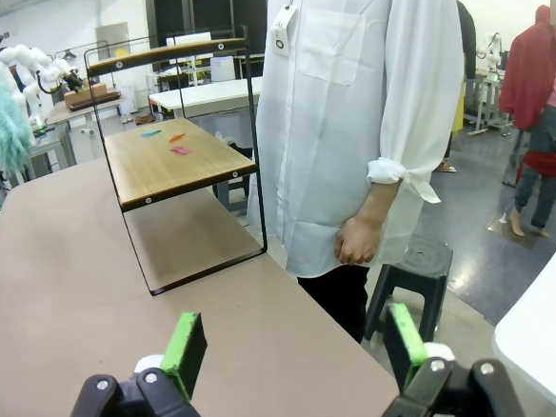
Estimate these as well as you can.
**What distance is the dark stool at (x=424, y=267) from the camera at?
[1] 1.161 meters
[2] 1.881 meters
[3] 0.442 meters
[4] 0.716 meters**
[1]

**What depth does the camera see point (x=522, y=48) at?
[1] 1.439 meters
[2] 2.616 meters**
[1]

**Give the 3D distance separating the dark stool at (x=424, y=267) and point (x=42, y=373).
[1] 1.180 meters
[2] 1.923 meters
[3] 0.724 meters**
[1]

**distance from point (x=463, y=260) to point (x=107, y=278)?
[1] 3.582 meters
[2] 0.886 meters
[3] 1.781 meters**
[3]

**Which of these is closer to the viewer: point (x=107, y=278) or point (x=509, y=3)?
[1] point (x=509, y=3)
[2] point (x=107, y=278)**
[2]

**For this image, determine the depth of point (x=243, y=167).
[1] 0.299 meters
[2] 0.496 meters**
[2]

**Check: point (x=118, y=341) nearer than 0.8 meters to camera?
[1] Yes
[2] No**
[1]

